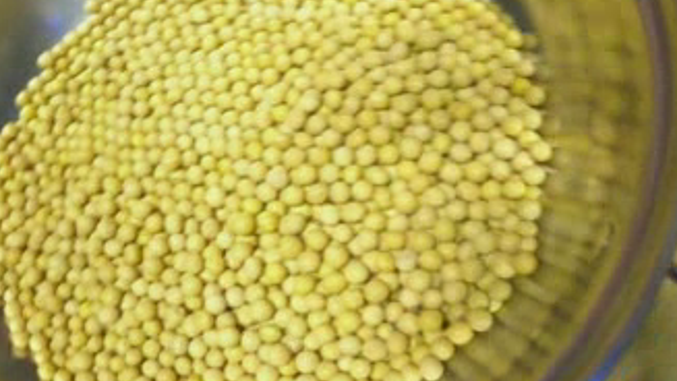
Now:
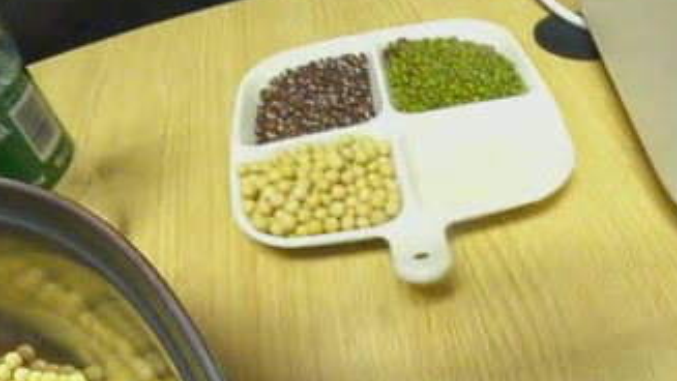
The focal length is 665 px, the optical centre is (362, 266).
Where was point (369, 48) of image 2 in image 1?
out of view
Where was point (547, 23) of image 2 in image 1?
out of view
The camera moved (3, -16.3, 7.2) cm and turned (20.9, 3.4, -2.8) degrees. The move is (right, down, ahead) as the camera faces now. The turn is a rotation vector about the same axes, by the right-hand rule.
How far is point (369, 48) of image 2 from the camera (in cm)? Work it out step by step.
In image 1: out of view, so can't triangulate
Estimated depth ≈ 37.8 cm
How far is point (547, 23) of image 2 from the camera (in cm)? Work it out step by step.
In image 1: out of view, so can't triangulate
Estimated depth ≈ 39.2 cm
